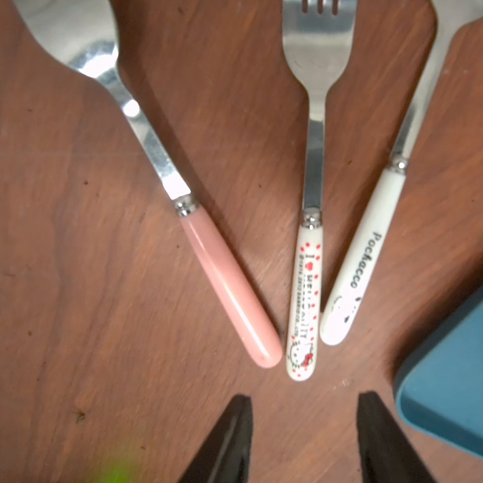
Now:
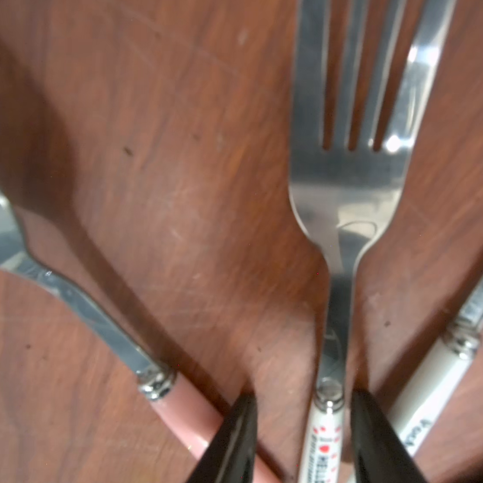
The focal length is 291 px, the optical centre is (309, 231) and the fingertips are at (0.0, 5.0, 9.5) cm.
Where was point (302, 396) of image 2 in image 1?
[291, 233]
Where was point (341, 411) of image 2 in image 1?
[320, 229]
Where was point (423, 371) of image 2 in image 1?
[375, 198]
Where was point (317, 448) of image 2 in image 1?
[304, 266]
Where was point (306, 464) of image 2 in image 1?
[296, 288]
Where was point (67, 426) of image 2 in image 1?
[103, 272]
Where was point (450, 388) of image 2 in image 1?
[394, 202]
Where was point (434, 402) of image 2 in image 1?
[384, 215]
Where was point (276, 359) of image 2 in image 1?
[272, 196]
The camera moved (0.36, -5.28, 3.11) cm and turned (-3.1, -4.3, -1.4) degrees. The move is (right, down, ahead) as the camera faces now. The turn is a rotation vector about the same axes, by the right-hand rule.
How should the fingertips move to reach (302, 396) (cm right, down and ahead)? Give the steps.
In image 1: (291, 233)
Lens distortion: small
With the camera's turn undone = (291, 233) rotated by (3.1, 4.3, 1.4) degrees = (313, 217)
Shift in y = 217 - 396 = -179 px
Pixels from centre = 217 - 231 = -14 px
Depth = (focal length · move down - pixels from centre · move ahead) / shift = (291 · (-5.28) - (-14) · 3.11) / (-179) = (-1536.48 - (-43.54)) / (-179) = -1492.94 / (-179) = 8.3 cm
Right of the camera ≈ -0.2 cm
Down from the camera ≈ 4.5 cm
Offset = (right, down, depth) - fingertips = (-0.2, 4.5, 8.3) - (0.0, 5.0, 9.5) = (-0.2, -0.5, -1.2) cm
Between the fingers? maybe
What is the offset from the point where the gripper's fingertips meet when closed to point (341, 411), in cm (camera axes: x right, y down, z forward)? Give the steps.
In image 1: (320, 229)
Lens distortion: small
With the camera's turn undone = (320, 229) rotated by (3.1, 4.3, 1.4) degrees = (342, 214)
Shift in y = 214 - 411 = -197 px
Pixels from centre = 214 - 231 = -17 px
Depth = (focal length · move down - pixels from centre · move ahead) / shift = (291 · (-5.28) - (-17) · 3.11) / (-197) = (-1536.48 - (-52.87)) / (-197) = -1483.61 / (-197) = 7.5 cm
Right of the camera ≈ 0.8 cm
Down from the camera ≈ 4.4 cm
Offset = (right, down, depth) - fingertips = (0.8, 4.4, 7.5) - (0.0, 5.0, 9.5) = (0.8, -0.6, -2.0) cm
Between the fingers? maybe
